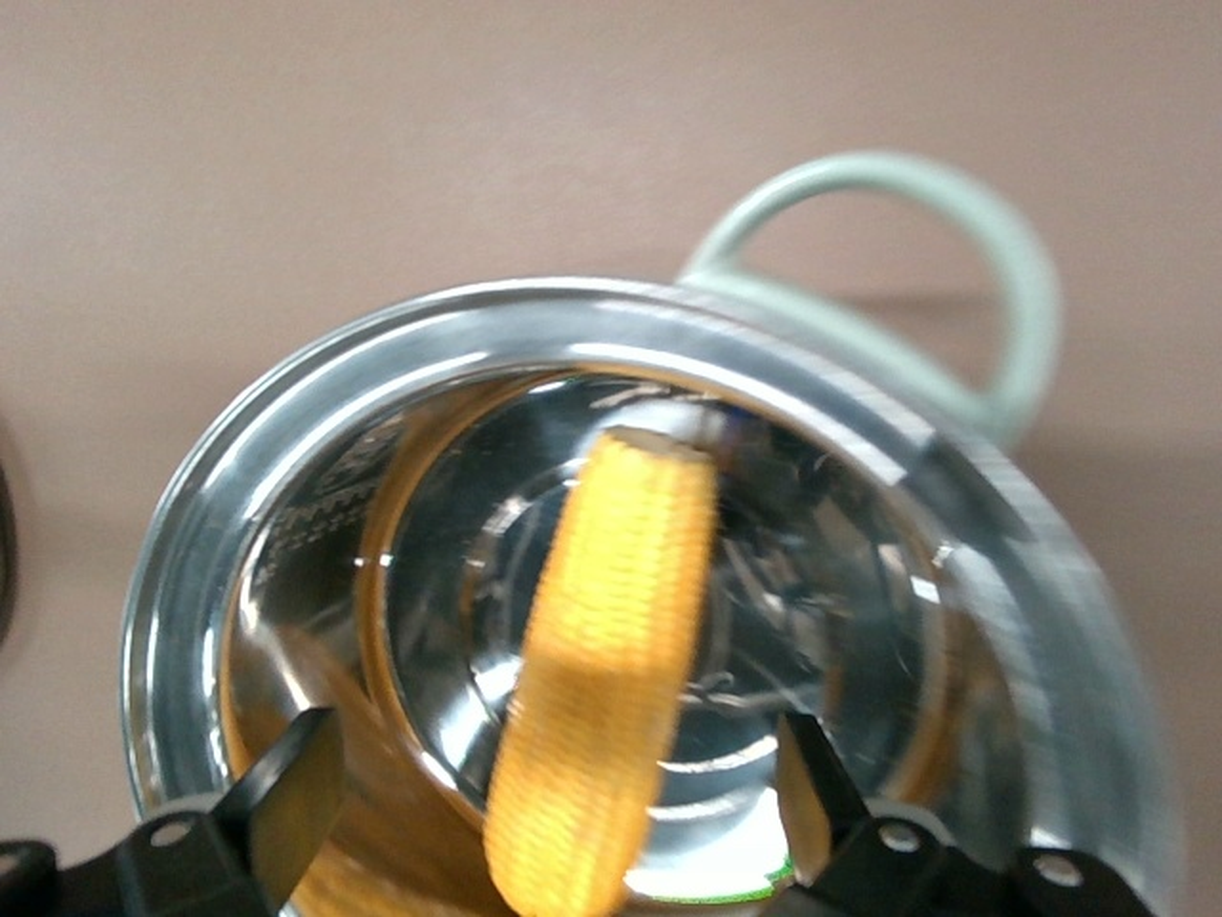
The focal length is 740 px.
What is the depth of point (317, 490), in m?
0.19
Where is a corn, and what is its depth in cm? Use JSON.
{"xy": [611, 631], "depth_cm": 17.9}
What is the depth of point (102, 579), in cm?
35.5
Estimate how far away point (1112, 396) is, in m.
0.25
